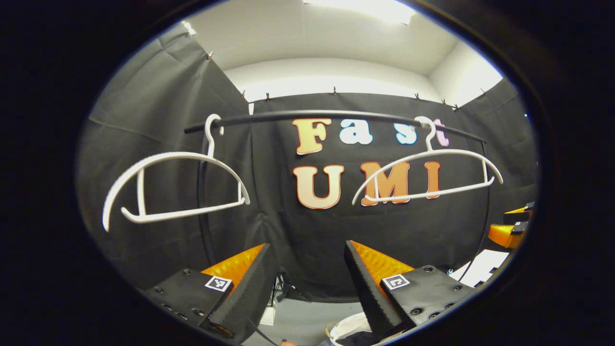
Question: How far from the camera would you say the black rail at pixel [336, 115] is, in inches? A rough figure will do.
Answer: The depth is 9 inches.

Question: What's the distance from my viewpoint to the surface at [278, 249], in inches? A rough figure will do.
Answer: Roughly 38 inches from the viewpoint.

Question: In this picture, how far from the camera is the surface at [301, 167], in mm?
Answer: Its depth is about 982 millimeters.

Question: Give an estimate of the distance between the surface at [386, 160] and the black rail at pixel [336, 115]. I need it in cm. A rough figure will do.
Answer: Roughly 79 centimeters.

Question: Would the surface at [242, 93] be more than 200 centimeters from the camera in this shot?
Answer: no

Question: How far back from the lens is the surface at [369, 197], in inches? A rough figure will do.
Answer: 34 inches or so.

